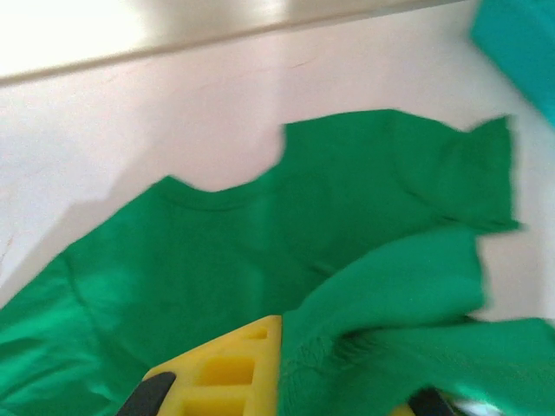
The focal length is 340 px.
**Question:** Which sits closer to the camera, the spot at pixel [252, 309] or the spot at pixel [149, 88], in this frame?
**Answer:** the spot at pixel [252, 309]

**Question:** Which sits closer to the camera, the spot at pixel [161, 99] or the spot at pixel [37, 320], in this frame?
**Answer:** the spot at pixel [37, 320]

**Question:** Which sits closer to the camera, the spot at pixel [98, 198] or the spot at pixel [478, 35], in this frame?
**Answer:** the spot at pixel [98, 198]

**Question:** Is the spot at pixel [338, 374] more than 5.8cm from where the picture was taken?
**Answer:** yep

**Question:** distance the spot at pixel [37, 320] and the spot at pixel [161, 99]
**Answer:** 30.2cm

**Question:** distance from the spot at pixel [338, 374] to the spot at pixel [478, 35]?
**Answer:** 61.0cm

